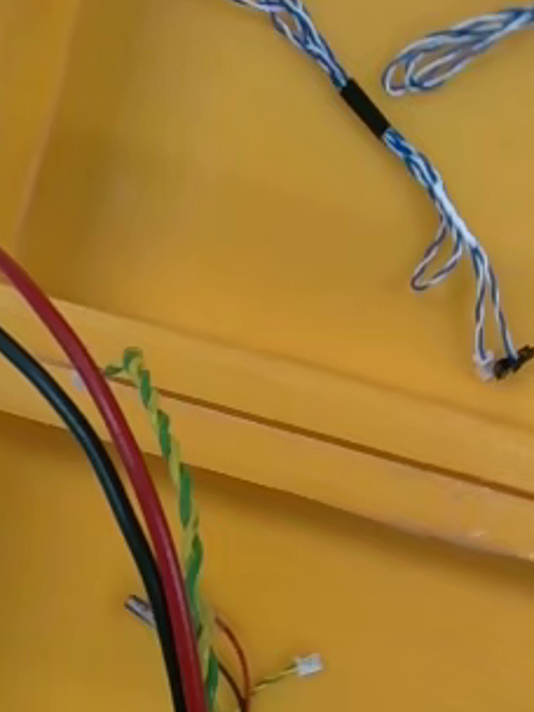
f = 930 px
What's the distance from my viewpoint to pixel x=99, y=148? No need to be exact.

304 millimeters

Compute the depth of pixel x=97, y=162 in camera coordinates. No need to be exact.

304 millimeters

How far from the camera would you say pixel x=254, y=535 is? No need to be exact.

299 millimeters

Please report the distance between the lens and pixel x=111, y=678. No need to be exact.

295 millimeters

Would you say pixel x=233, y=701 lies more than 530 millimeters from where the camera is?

no

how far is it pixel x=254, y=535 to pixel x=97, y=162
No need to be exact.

130 millimeters

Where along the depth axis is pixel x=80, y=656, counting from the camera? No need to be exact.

295 millimeters

